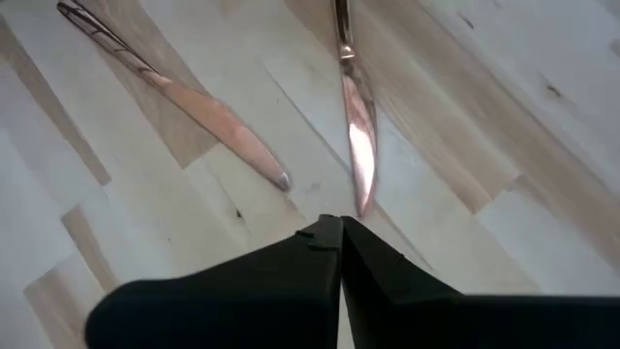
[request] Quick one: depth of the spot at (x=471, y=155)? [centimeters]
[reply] Approximately 21.3 cm
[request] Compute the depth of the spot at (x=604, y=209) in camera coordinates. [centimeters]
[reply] Approximately 20.3 cm
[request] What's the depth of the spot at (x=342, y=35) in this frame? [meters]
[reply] Approximately 0.233 m
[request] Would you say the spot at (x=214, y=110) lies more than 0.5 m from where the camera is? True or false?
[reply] False
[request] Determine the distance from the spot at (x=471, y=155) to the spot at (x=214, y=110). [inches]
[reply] Approximately 7.2 in
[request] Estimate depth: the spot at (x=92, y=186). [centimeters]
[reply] Approximately 22.0 cm
